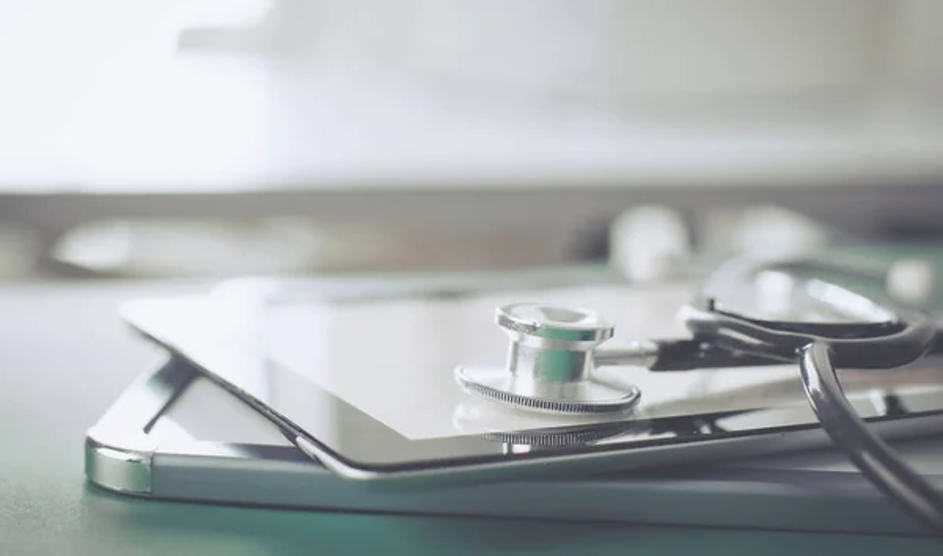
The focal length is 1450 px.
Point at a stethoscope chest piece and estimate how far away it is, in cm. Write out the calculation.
Pixel: (550, 363)
Opposite edges: (458, 368), (637, 388)
Size in pixels = sqrt((637 - 458)^2 + (388 - 368)^2) = 180 px
Actual size: about 4.5 cm
Depth = focal length * actual size / size in pixels = 1450 * 4.5 / 180 = 36.2 cm
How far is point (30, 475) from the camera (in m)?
0.369
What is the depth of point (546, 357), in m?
0.362
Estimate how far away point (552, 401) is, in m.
0.349
